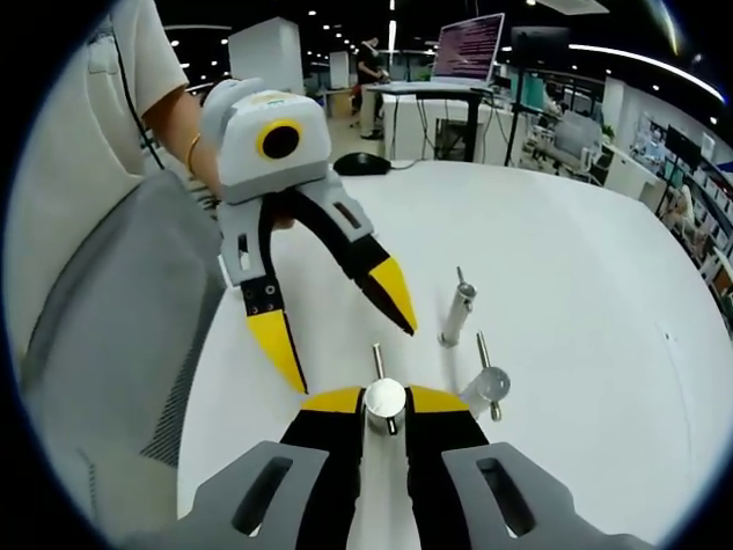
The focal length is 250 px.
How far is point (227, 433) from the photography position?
0.139 metres

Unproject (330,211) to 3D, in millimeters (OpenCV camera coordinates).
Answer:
(-24, -42, 159)

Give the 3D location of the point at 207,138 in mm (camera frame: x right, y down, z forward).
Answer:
(-102, -87, 114)

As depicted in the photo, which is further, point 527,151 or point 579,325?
point 527,151

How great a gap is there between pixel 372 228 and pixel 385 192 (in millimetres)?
236

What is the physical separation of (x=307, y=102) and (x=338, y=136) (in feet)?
13.340

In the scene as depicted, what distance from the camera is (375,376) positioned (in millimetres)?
173

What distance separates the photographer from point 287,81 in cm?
291.4

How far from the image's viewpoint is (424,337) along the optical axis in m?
0.194

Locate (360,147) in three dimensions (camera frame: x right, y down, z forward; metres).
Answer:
(-0.091, -1.666, 2.914)

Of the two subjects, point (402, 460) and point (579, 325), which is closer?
point (402, 460)

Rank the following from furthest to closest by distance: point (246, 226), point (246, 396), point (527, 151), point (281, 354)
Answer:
point (527, 151), point (246, 396), point (246, 226), point (281, 354)

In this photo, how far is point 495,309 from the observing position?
206 mm

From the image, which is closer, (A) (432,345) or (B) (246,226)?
(B) (246,226)

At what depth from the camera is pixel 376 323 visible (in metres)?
0.207

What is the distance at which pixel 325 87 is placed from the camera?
4.207 meters

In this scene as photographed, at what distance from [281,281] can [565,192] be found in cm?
58.2

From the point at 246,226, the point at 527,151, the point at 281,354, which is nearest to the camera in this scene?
the point at 281,354

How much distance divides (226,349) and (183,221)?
0.160 metres

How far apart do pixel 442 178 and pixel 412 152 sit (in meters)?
1.604

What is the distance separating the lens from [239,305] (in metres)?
0.230

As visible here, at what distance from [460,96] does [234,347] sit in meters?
0.714

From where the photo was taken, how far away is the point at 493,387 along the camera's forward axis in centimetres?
9.9
